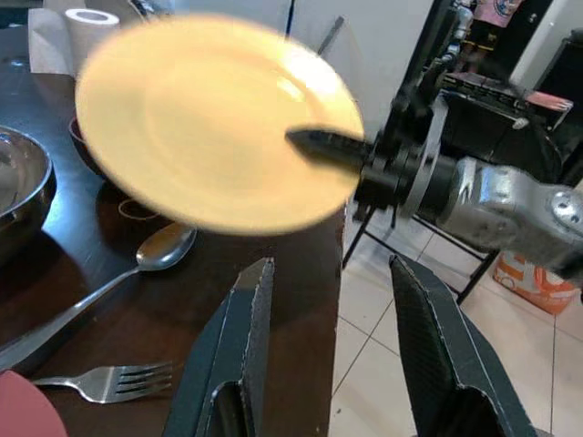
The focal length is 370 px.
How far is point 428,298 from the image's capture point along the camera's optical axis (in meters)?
0.08

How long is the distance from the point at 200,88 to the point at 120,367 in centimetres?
21.8

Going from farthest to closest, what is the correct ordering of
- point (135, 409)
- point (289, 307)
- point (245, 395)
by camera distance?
1. point (289, 307)
2. point (135, 409)
3. point (245, 395)

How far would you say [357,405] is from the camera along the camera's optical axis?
2.994ft

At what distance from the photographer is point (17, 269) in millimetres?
288

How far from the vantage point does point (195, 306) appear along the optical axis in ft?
0.99

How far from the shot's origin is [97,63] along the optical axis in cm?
26.5

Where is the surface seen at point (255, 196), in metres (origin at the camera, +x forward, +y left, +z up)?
(0.262, 0.027, 0.016)

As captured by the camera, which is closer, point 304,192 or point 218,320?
point 218,320

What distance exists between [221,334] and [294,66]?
1.020 ft

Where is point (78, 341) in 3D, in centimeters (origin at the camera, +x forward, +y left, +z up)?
(25.8, 15.2, -8.8)

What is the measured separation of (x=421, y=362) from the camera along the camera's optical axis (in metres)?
0.08

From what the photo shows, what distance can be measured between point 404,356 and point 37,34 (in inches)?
27.87

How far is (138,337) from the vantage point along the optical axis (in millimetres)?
271

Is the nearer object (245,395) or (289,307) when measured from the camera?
(245,395)

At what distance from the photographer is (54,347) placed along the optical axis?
0.25 meters

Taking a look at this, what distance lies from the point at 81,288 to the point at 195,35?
0.762ft
